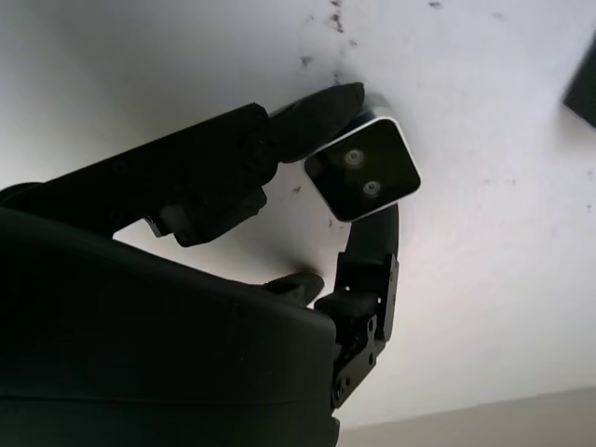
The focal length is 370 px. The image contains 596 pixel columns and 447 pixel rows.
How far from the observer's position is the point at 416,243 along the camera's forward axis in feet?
0.761

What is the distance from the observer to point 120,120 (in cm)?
15.2

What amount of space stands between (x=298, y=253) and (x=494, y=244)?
0.431 ft

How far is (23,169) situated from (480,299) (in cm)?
30.8

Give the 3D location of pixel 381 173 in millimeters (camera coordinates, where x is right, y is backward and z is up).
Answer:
(31, -149, 21)

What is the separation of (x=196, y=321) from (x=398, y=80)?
13.2 centimetres

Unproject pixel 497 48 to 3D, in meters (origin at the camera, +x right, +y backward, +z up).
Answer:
(0.078, -0.147, 0.071)

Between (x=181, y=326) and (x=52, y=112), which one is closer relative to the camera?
(x=181, y=326)

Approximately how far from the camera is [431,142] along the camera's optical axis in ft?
0.582

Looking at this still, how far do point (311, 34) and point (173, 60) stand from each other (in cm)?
5.3

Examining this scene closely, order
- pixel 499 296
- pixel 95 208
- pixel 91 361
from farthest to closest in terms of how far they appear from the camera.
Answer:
1. pixel 499 296
2. pixel 95 208
3. pixel 91 361

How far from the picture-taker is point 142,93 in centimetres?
14.5

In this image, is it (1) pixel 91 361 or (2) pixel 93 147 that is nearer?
(1) pixel 91 361

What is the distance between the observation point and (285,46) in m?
0.138

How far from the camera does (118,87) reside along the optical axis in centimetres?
14.2

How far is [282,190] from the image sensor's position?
18.5 centimetres

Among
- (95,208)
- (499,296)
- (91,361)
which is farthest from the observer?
(499,296)

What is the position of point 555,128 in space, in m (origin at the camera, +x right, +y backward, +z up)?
(0.123, -0.178, 0.047)

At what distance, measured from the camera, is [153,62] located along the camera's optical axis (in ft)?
0.450

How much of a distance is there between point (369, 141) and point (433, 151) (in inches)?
2.25

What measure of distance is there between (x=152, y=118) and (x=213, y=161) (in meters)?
0.084

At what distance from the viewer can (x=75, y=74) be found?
137 mm

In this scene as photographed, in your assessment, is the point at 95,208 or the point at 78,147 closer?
the point at 95,208
